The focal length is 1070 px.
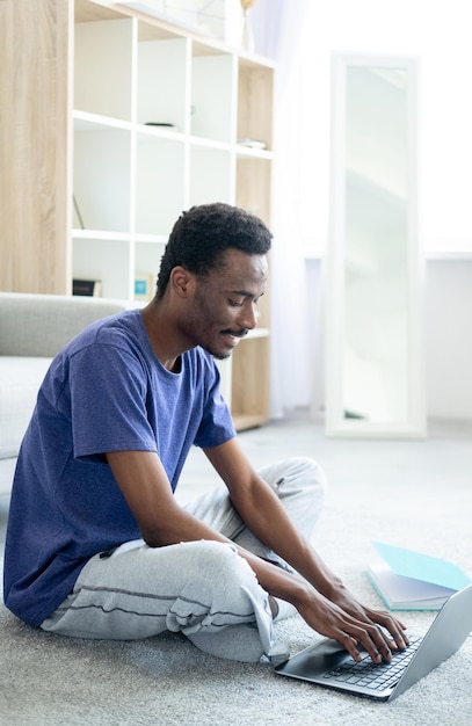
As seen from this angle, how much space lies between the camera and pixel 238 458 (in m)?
1.93

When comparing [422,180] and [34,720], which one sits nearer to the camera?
[34,720]

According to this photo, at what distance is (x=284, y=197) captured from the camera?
14.9 ft

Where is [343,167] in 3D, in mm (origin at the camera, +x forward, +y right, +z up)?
(4195, 424, 768)

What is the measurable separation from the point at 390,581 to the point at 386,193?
237 cm

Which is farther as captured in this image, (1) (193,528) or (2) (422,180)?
(2) (422,180)

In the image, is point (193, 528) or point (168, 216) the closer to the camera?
point (193, 528)

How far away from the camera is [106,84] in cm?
365

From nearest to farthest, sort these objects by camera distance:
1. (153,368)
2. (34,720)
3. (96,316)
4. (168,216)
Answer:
1. (34,720)
2. (153,368)
3. (96,316)
4. (168,216)

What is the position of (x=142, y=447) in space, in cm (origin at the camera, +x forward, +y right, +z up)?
(161, -14, -13)

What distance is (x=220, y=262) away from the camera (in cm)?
167

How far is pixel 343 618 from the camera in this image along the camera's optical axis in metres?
1.62

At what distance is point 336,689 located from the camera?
159cm

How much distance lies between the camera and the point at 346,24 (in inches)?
182

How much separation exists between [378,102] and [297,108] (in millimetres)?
534

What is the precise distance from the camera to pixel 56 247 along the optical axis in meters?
3.38

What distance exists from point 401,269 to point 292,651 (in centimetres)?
264

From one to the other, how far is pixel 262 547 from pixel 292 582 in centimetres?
34

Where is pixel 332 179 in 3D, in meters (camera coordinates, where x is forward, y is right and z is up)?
(4.19, 0.38, 0.72)

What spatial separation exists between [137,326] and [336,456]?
7.05 ft

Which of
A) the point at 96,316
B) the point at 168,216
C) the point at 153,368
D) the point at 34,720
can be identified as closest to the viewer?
the point at 34,720

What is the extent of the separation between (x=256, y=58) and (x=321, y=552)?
2.41m

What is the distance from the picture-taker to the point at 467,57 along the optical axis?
4.49 meters
